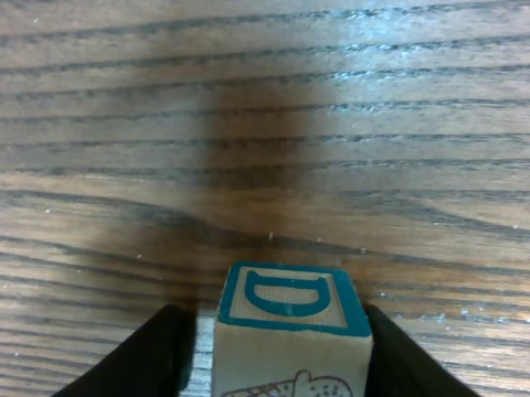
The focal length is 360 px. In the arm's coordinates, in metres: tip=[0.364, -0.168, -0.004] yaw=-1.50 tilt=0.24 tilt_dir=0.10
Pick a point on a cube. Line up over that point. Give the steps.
Cube: pixel (294, 342)
Spot straight below the gripper: (258, 320)
Offset right in the image ≈ 0.007 m
Offset up in the image ≈ 0.013 m (measured in the arm's xy plane; from this camera angle, the point appears below the landing spot)
Image right, in the arm's axes = (cos(yaw), sin(yaw)) = (cos(-1.50), sin(-1.50)) = (0.071, -0.997)
Image up, in the arm's axes = (-sin(yaw), cos(yaw)) = (0.997, 0.071)
Move = offset right · image right + offset up · image up = 0.007 · (0.071, -0.997) + 0.013 · (0.997, 0.071) = (0.013, -0.006) m
New position = tip + move = (0.364, -0.168) + (0.013, -0.006) = (0.377, -0.174) m
Length of the move = √(0.013² + (-0.006)²) = 0.014 m
Lined up before moving (within 0.02 m)? 0.014 < 0.02, so yes
